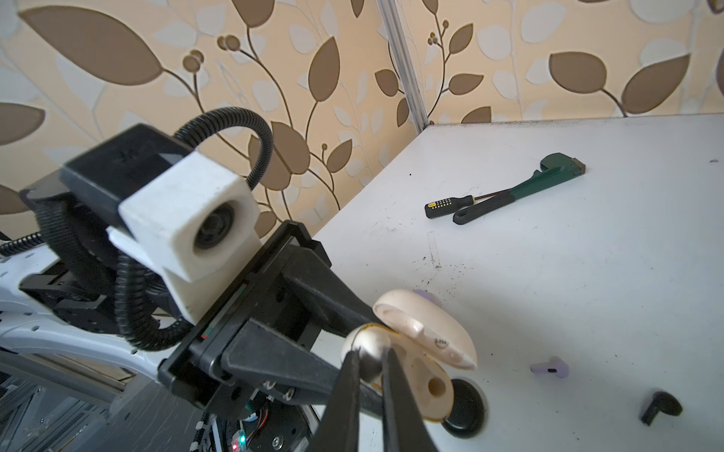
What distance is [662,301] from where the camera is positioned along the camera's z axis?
0.885ft

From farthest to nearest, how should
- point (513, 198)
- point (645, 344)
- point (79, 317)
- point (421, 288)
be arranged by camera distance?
point (513, 198), point (421, 288), point (645, 344), point (79, 317)

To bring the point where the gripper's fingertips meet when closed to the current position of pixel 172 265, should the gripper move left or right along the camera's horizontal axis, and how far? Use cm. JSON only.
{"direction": "left", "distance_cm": 6.4}

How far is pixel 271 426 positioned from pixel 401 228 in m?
0.364

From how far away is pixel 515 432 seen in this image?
246 millimetres

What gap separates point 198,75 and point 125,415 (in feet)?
2.000

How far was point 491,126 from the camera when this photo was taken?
0.672 metres

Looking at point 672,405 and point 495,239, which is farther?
point 495,239

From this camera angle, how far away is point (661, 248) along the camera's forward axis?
305 millimetres

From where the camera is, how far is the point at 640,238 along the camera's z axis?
0.323m

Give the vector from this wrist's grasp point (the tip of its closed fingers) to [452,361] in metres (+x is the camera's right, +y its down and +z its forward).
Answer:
(0.039, 0.012, 0.024)

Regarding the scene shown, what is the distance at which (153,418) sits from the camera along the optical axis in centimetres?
43.3

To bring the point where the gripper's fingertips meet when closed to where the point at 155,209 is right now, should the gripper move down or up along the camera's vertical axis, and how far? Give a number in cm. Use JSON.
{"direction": "up", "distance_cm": 5.3}

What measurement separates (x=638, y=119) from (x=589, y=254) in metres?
0.328

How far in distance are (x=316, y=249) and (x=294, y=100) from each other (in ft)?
1.798

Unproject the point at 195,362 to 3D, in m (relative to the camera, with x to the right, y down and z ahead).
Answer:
(-0.084, 0.064, 0.121)

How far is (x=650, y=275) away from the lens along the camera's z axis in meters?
0.290

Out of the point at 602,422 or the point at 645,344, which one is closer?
the point at 602,422

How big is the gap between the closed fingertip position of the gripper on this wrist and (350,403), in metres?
0.028

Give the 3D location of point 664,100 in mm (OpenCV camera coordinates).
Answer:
(533, -203, 460)

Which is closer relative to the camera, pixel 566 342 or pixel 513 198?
pixel 566 342

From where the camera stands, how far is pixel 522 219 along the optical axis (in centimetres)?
41.9

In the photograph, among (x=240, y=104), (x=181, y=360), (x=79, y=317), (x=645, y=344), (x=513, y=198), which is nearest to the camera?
(x=181, y=360)

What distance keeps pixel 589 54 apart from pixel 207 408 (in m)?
0.735

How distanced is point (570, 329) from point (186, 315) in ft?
1.184

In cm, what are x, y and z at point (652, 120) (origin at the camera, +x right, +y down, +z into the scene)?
(50.3, -16.7, 45.4)

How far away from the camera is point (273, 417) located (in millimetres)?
342
